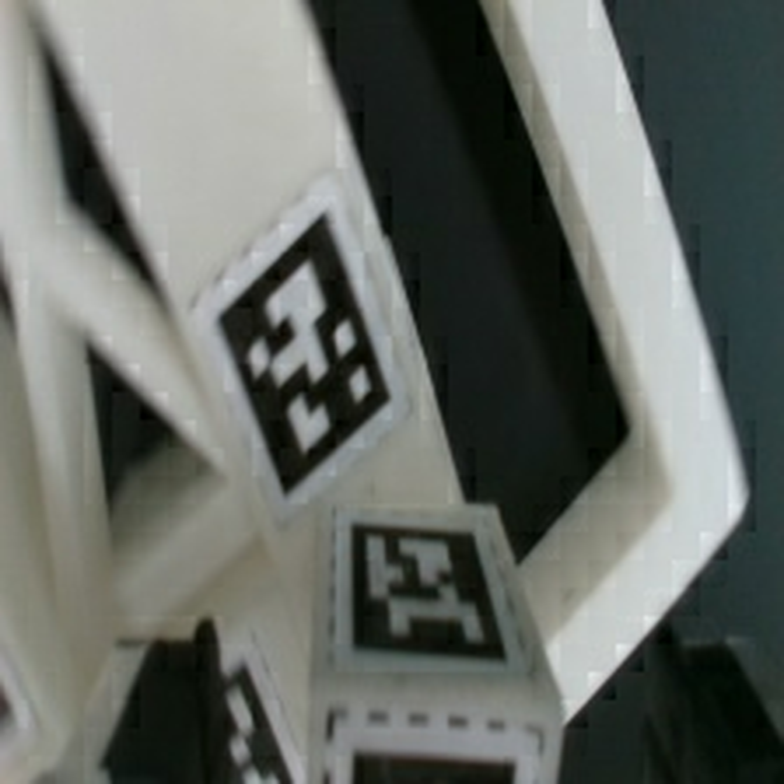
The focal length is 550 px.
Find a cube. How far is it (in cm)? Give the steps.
Pixel: (432, 663)
Opposite edges: (313, 645), (540, 645)
Size in the image = 540 - 313 = 227 px
Actual size ≈ 3.0 cm
Depth = focal length * actual size / size in the image = 550 * 3.0 / 227 = 7.3 cm
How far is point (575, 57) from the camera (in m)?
0.150
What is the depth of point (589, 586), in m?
0.188
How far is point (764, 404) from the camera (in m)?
0.211
